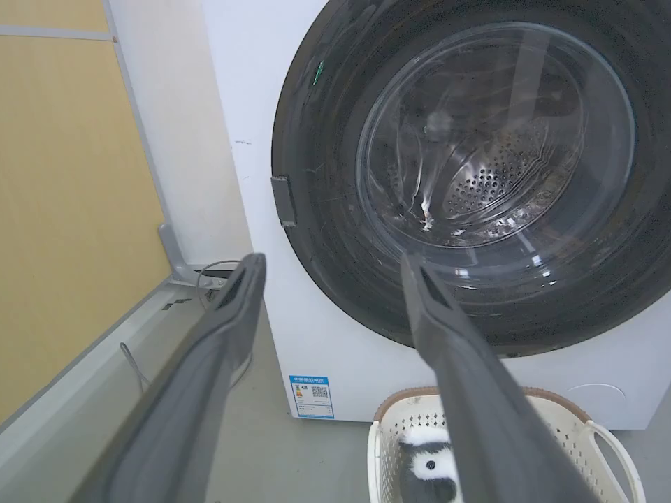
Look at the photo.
Q: is the camera less than 7in away from pixel x=355, y=103
Yes or no?
A: no
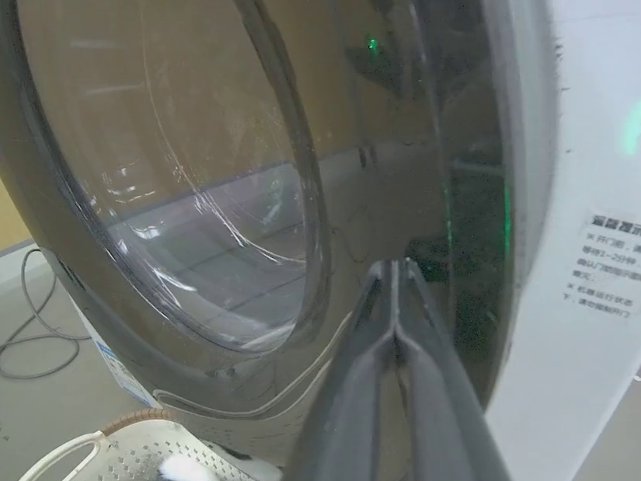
Q: is the camera less than 50in away from pixel x=16, y=291
Yes or no?
A: yes
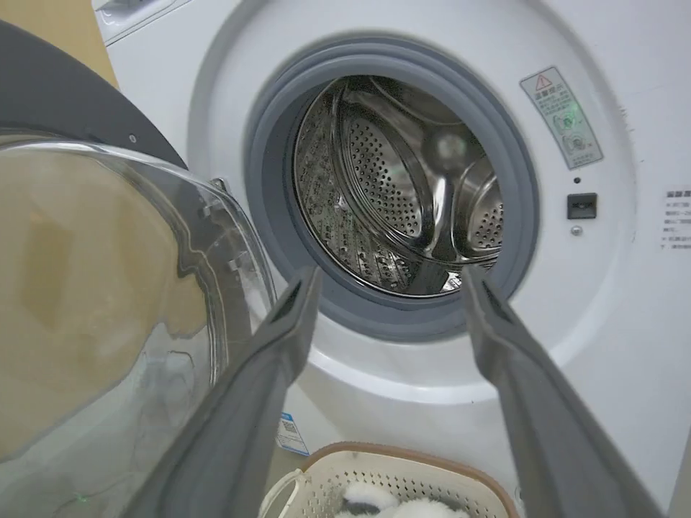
Q: is the camera less than 9in away from pixel x=553, y=323
Yes or no?
A: no
